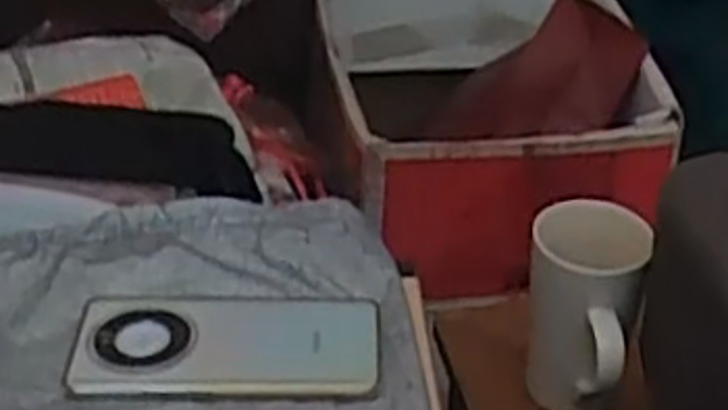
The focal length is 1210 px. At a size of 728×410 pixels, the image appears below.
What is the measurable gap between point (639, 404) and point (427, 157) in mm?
466

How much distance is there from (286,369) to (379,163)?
630 mm

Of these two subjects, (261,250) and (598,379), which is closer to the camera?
(261,250)

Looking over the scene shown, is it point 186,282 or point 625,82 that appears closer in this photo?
point 186,282

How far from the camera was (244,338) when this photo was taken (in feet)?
2.18

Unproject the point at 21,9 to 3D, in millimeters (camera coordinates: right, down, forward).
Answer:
(-361, -208, 1307)

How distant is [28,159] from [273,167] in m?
0.23

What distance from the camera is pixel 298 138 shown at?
4.090ft

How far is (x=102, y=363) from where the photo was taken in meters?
0.64

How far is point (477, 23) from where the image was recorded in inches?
72.24

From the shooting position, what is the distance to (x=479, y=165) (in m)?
1.28

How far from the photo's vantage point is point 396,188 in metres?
1.28

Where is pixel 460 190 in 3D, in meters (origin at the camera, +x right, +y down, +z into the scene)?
(0.104, -0.016, 1.290)

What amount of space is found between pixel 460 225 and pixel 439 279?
7.7 centimetres

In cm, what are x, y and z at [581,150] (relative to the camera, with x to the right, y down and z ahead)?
(23.8, -5.9, 130.6)

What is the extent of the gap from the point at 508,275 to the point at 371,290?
67.7cm

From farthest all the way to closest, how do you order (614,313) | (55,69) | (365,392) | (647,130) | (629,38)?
(629,38) > (647,130) > (55,69) > (614,313) > (365,392)

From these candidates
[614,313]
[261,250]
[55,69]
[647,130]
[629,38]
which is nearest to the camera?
[261,250]

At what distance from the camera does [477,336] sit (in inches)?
37.46

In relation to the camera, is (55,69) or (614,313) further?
(55,69)

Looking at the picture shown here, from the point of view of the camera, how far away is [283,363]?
25.48 inches

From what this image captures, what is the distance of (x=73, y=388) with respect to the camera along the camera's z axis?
63.3 cm

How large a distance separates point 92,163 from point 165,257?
32.3cm
